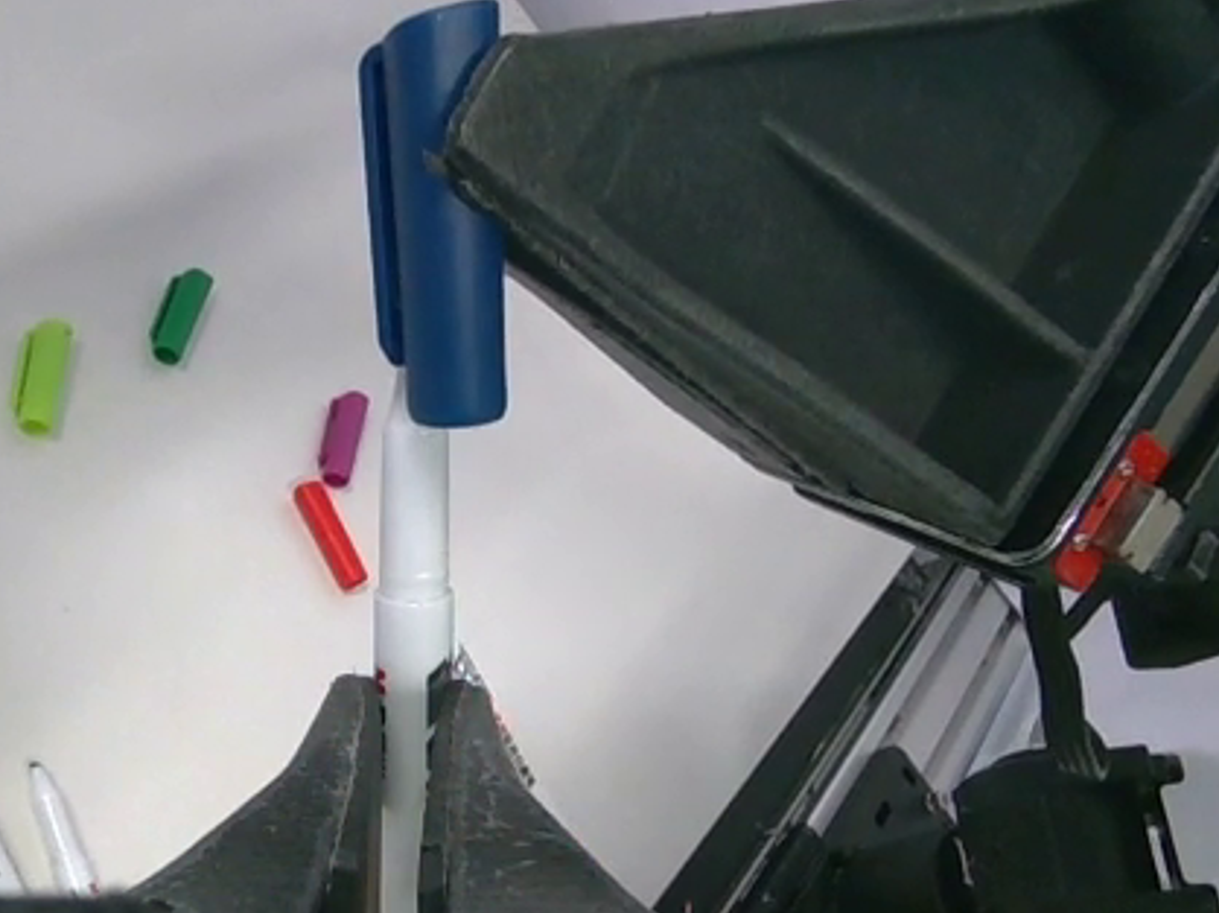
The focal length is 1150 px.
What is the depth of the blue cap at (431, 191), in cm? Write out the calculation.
True span: about 4.0 cm
Edge pixels: (427, 14), (437, 428)
Apparent span = sqrt((437 - 427)^2 + (428 - 14)^2) = 414 px
Depth = focal length * true span / apparent span = 1150 * 4.0 / 414 = 11.1 cm
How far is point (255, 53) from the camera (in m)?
0.511
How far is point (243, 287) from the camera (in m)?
0.453
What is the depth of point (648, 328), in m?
0.119
